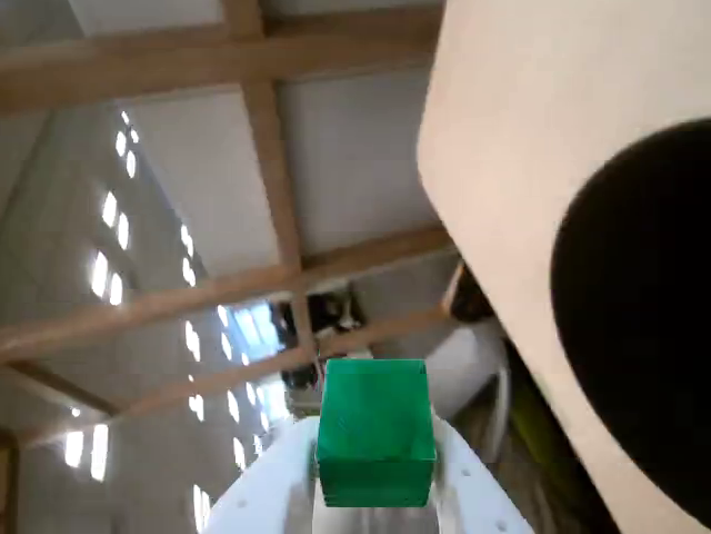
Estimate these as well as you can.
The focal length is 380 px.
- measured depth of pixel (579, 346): 150mm
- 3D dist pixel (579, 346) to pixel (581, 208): 54mm
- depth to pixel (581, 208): 130mm
